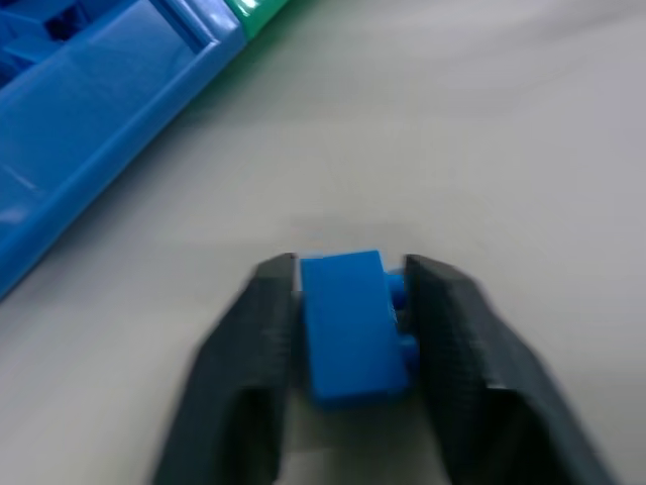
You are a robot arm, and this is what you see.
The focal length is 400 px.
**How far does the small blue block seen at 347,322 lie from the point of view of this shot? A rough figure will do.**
8 centimeters

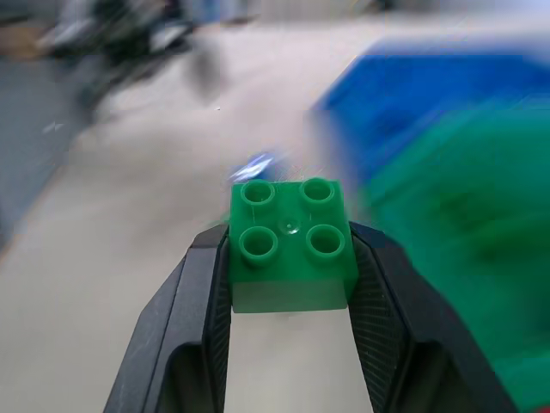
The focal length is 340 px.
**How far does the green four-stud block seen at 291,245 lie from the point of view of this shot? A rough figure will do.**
8 centimeters

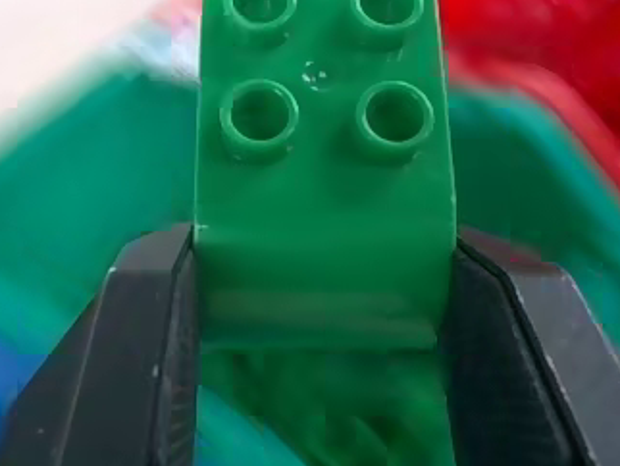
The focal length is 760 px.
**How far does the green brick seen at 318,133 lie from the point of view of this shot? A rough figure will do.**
9 centimeters

